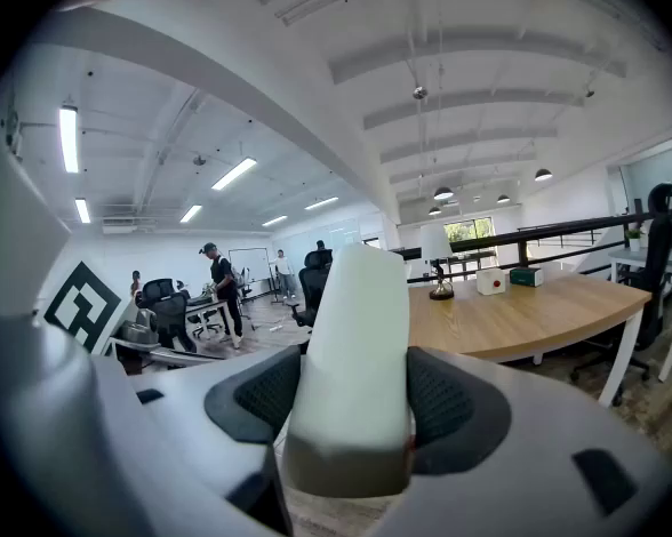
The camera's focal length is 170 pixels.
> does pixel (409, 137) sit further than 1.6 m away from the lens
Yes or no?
yes
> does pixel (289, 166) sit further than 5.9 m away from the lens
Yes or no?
no
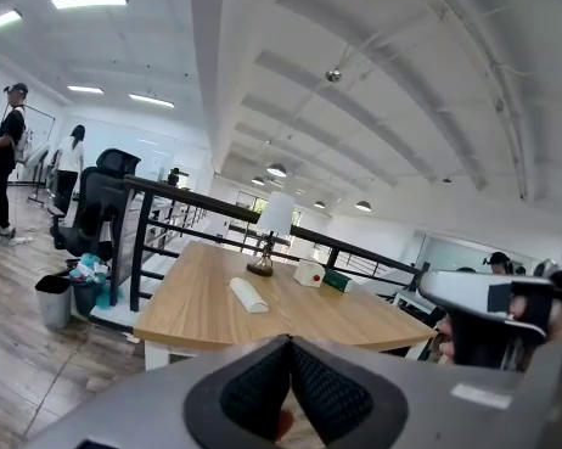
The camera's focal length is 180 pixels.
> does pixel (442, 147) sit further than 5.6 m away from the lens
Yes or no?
no
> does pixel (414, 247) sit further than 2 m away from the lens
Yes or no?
yes
